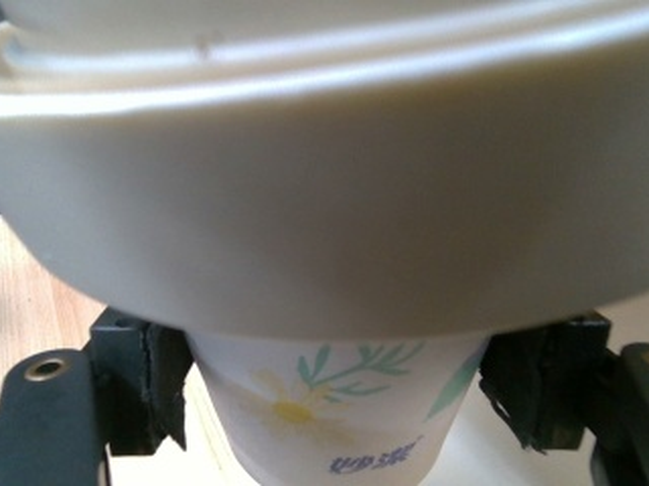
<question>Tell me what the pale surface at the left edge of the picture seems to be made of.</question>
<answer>It seems to be made of light-coloured wood.</answer>
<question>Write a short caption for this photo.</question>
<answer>A flower-printed cup sits between two black gripper fingers beneath a large, smooth, pale rounded object.</answer>
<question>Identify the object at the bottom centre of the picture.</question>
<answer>It is a white cup printed with a yellow flower and green leaves.</answer>
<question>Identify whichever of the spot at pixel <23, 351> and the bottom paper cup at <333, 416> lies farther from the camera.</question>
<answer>The spot at pixel <23, 351></answer>
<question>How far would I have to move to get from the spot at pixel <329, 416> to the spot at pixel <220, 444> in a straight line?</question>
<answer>154 mm</answer>
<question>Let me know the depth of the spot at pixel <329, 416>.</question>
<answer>70 mm</answer>
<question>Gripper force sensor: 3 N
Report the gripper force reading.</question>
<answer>The gripper force sensor reads 3 N.</answer>
